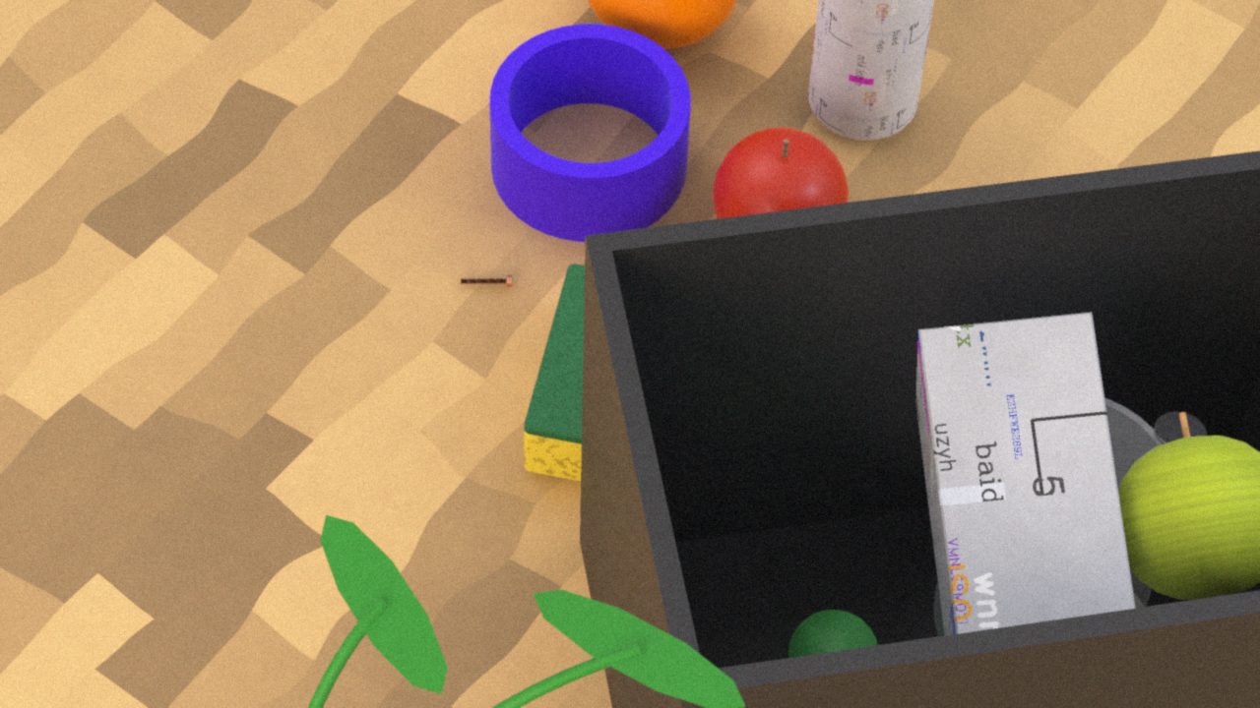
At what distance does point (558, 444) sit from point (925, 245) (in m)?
0.222

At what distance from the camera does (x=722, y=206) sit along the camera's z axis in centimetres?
138.7

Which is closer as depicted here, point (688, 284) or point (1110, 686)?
point (1110, 686)

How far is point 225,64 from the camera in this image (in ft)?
4.841

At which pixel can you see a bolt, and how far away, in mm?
[489, 280], 1399 mm

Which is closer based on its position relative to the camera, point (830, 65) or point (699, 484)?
point (699, 484)

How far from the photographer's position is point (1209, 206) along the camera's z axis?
1.184m

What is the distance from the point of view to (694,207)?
1431mm

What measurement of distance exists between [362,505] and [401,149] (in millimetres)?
202

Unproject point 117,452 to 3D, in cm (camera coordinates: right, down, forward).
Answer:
(-22.7, 4.4, 134.4)

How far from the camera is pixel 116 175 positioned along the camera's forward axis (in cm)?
143.4

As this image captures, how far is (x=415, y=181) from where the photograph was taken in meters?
1.436

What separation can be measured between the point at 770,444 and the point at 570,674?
43.5cm

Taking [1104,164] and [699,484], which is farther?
[1104,164]

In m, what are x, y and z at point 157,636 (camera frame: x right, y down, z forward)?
(-0.202, 0.121, 1.290)

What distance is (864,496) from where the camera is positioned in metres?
1.316

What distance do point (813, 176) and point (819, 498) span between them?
0.156m

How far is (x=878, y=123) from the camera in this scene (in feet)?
4.731
